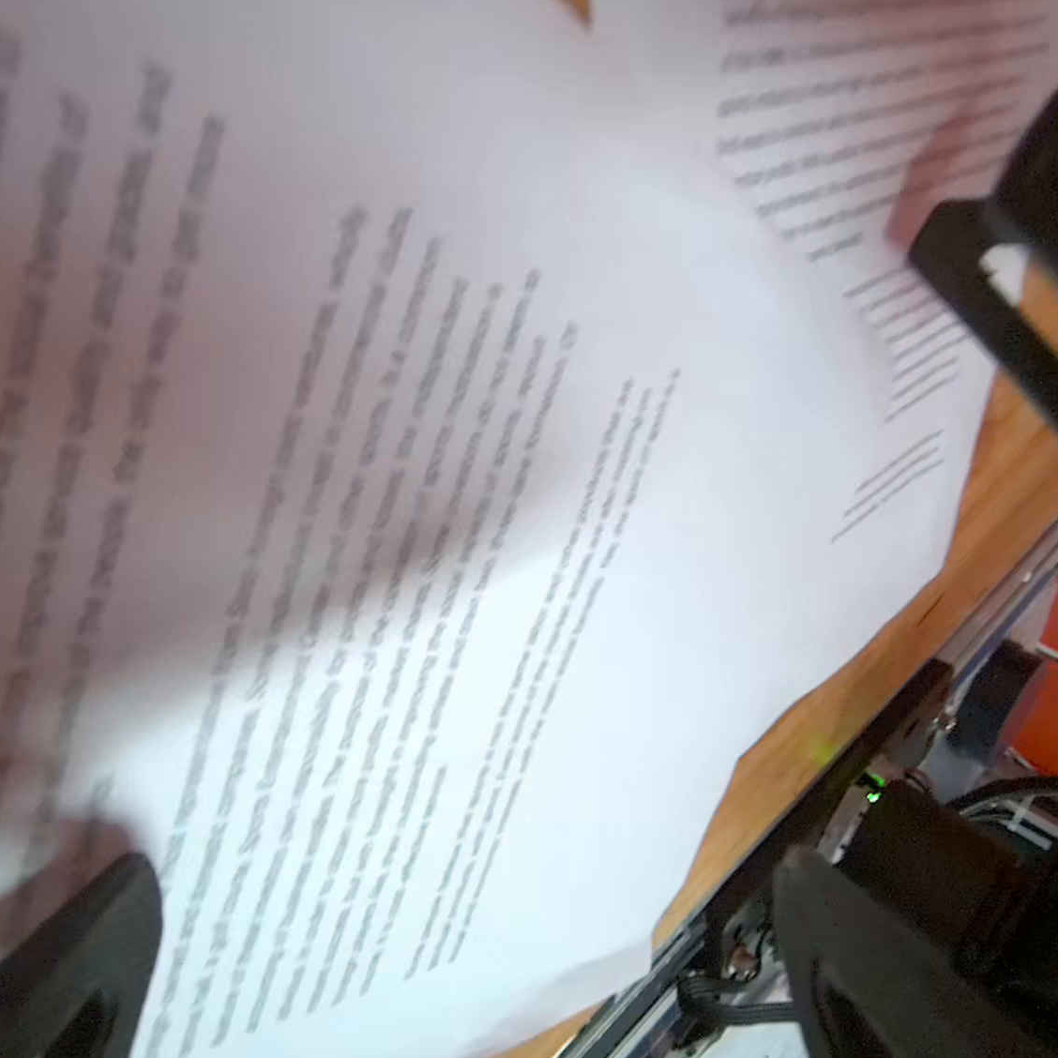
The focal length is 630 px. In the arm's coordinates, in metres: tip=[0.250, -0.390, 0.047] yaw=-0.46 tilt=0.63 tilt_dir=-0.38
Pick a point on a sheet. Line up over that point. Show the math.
Sheet: pixel (202, 430)
Spot straight below the gripper: (356, 761)
Error right in the picture ≈ -0.018 m
Error up in the picture ≈ 0.063 m
Picture right, in the arm's axes = (cos(yaw), sin(yaw)) = (cos(-0.46), sin(-0.46)) = (0.896, -0.444)
Picture up, in the arm's axes = (-sin(yaw), cos(yaw)) = (0.444, 0.896)
Move = error right × picture right + error up × picture up = -0.018 × (0.896, -0.444) + 0.063 × (0.444, 0.896) = (0.012, 0.064) m
New position = tip + move = (0.250, -0.390) + (0.012, 0.064) = (0.262, -0.326) m
Distance to move = √(0.012² + 0.064²) = 0.065 m
Lined up before the move (within 0.02 m)? 0.065 ≥ 0.02, so no
